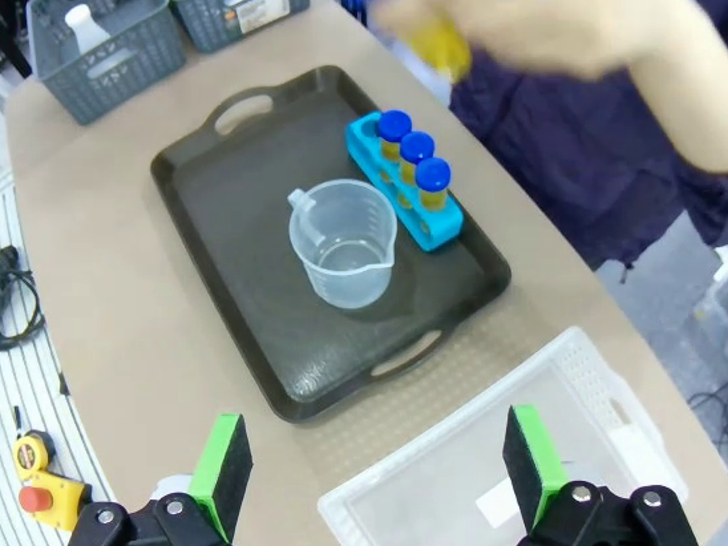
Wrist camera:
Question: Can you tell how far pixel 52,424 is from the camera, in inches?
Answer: Close to 24.0 inches.

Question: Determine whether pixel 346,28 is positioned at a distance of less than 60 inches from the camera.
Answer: Yes

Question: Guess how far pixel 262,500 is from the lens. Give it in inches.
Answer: Roughly 17.5 inches.

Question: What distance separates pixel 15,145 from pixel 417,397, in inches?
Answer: Somewhere around 29.8 inches.

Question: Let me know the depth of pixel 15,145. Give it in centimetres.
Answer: About 65.1 centimetres from the camera.

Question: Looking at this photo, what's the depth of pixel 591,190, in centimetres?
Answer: Its depth is about 53.3 centimetres.

